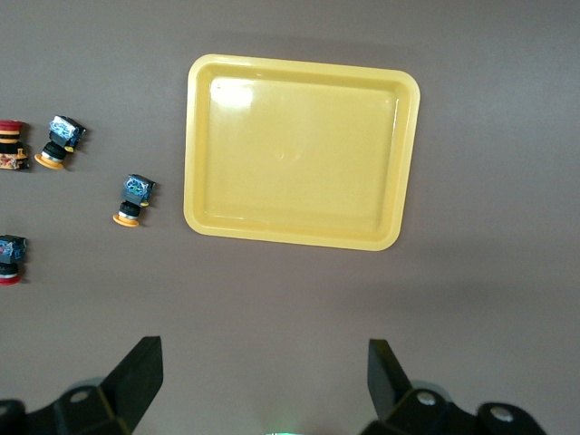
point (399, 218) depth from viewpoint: 21.0 in.
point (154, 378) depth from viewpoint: 5.6 in.
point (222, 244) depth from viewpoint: 22.7 in.
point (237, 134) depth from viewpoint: 21.3 in.
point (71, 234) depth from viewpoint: 23.0 in.
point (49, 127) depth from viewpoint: 21.6 in.
